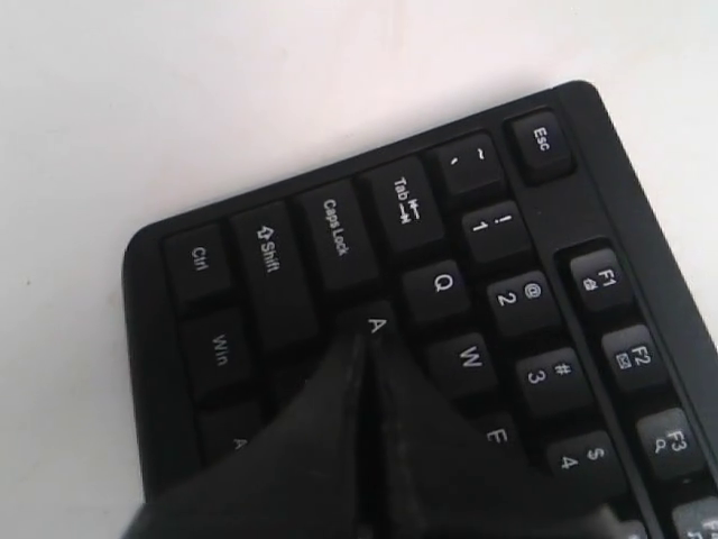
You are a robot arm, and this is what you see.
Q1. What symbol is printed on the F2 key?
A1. The F2 key has a small envelope symbol printed on it.

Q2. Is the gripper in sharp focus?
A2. No, the dark gripper at the bottom is blurry.

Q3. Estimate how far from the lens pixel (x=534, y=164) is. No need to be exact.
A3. 6 inches.

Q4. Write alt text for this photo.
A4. Corner of a black computer keyboard lying at an angle on a white surface, with a dark gripper in the foreground.

